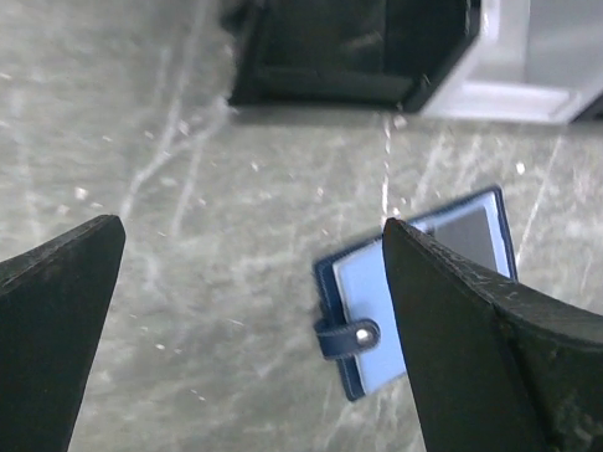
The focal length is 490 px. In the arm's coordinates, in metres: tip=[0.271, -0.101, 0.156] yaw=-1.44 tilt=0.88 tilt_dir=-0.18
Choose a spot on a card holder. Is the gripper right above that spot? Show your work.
Card holder: pixel (355, 329)
Spot straight below the gripper: (192, 189)
Error right in the picture ~ 0.091 m
Error up in the picture ~ -0.085 m
Picture right, in the arm's axes = (cos(yaw), sin(yaw)) = (cos(-1.44), sin(-1.44)) = (0.130, -0.991)
Picture up, in the arm's axes = (-sin(yaw), cos(yaw)) = (0.991, 0.130)
Move = error right * picture right + error up * picture up = 0.091 * (0.130, -0.991) + (-0.085) * (0.991, 0.130) = (-0.072, -0.101) m
Goal = tip + move = (0.271, -0.101) + (-0.072, -0.101) = (0.199, -0.202) m
Distance to move = sqrt((-0.072)**2 + (-0.101)**2) = 0.124 m
Lined up (within 0.02 m)? 0.124 >= 0.02, so no
